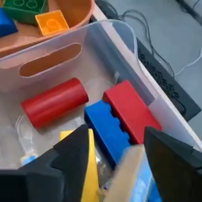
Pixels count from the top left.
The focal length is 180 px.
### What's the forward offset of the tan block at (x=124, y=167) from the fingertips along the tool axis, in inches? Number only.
0.5

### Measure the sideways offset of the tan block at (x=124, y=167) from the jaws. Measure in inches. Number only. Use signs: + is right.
+0.3

